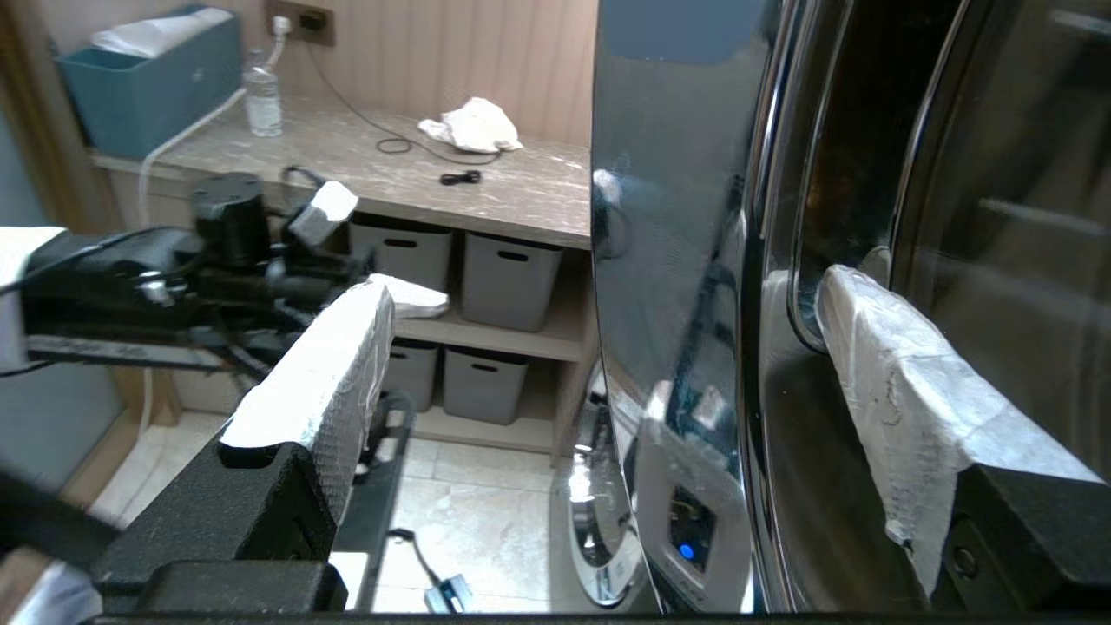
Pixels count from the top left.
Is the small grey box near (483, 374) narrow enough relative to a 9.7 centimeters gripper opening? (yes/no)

no

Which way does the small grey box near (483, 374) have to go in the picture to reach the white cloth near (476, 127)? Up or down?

up

